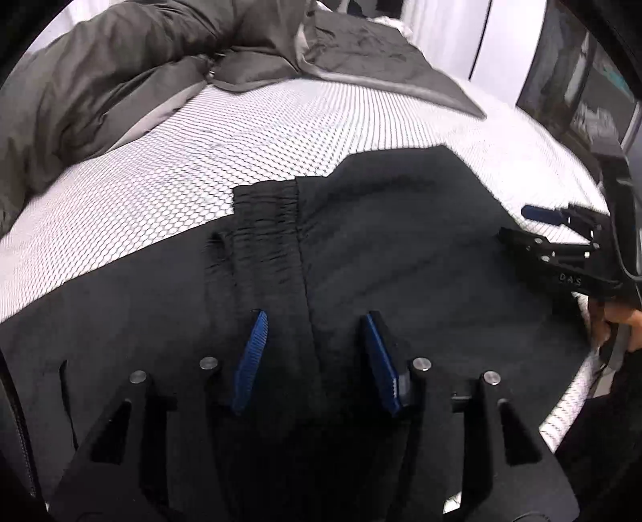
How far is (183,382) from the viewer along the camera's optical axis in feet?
0.205

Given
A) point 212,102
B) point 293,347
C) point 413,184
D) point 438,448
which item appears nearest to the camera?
point 438,448

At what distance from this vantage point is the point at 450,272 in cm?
15.1

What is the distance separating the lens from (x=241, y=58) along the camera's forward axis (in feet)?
1.415

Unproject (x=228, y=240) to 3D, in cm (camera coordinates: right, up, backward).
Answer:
(-5.5, 1.0, -15.4)

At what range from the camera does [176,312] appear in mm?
130

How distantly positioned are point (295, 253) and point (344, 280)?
3.4 cm

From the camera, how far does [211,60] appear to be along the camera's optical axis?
42.1 centimetres

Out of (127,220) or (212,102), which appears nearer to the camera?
(127,220)

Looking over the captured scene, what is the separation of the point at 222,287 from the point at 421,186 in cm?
17.6

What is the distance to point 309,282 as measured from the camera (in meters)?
0.142

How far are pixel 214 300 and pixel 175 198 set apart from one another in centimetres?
16.5

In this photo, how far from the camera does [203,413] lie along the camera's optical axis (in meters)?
0.052

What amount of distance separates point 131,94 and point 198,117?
17.2 cm

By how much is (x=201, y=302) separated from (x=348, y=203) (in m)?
0.120

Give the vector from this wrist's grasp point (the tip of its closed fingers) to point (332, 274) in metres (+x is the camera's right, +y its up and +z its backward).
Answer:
(0.011, 0.024, -0.015)

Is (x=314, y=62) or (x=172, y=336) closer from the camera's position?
(x=172, y=336)

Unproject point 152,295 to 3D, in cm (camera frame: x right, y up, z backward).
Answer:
(-10.5, -2.6, -13.6)

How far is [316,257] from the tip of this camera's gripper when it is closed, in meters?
0.040

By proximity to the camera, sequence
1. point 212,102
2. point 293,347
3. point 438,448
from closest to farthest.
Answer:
point 438,448 < point 293,347 < point 212,102

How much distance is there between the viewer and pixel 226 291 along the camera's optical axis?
5.44 inches

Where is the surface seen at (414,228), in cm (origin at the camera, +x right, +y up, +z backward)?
(7.4, 2.0, -16.8)

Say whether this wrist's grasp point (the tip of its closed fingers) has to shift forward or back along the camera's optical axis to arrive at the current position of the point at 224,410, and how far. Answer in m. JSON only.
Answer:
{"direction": "back", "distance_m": 0.073}

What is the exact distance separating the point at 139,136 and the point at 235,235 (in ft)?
1.323

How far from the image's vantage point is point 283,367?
0.113m

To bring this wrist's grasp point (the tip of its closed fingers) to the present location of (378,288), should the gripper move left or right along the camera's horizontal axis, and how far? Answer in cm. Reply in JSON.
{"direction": "right", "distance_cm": 3.9}
